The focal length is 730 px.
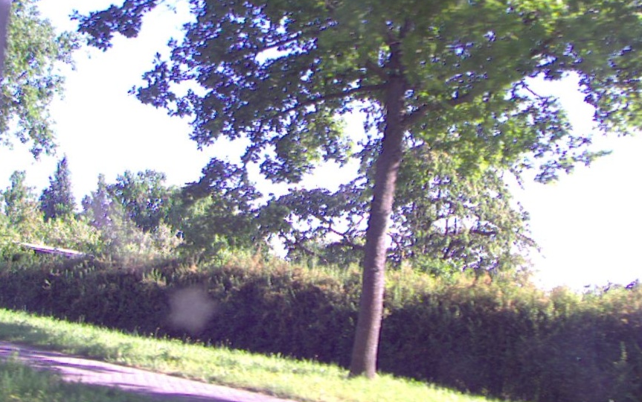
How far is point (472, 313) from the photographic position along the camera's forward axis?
1541 cm

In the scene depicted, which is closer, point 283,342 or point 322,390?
point 322,390

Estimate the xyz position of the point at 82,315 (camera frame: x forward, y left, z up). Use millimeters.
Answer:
(20878, 6976, -3185)

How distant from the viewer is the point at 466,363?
14.6 metres

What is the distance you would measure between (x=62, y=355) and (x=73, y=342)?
920 mm

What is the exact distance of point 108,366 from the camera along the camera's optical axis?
10762 mm

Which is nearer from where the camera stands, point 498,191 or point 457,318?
point 457,318

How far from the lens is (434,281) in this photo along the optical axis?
20.4 metres

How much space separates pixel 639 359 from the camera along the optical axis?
43.5ft

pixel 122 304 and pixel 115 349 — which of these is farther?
pixel 122 304

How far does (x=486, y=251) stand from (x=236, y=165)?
15.5 metres

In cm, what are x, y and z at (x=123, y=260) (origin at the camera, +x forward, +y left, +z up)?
(2291, 628, -179)

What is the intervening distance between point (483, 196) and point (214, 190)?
11.5m

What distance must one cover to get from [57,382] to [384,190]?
612cm

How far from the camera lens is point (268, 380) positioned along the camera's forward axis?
10.5 meters

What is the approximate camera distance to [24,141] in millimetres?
20261

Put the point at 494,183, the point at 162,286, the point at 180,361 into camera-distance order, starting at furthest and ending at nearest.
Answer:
the point at 494,183
the point at 162,286
the point at 180,361

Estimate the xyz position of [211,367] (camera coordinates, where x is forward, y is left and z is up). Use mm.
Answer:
(11143, 1704, -2476)

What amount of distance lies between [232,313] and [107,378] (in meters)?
8.59

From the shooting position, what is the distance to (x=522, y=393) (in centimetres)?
1401

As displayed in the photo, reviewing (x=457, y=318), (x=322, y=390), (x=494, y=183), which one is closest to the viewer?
(x=322, y=390)

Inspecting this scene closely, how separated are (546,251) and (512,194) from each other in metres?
2.65

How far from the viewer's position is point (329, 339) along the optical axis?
53.5 ft
